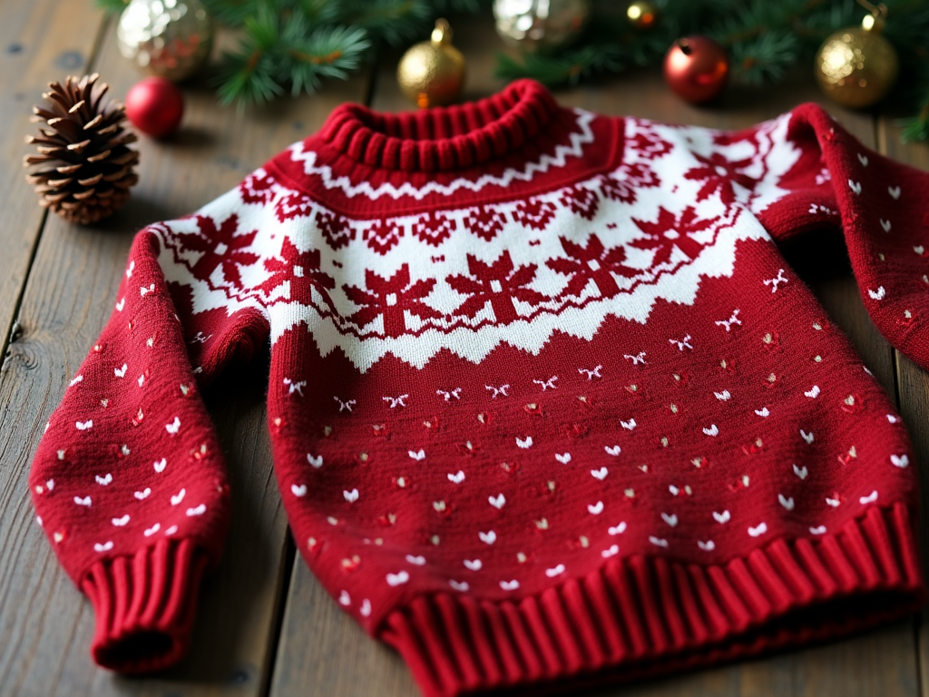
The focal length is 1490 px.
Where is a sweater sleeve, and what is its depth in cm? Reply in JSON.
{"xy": [149, 436], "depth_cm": 78.7}
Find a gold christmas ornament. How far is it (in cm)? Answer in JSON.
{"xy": [432, 70], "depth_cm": 96.1}
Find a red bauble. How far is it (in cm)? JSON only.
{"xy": [696, 68], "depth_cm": 97.0}
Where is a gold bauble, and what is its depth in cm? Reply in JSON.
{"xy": [857, 65], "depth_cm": 94.6}
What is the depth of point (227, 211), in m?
0.87
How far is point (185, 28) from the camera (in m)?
0.97
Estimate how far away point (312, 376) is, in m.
0.80
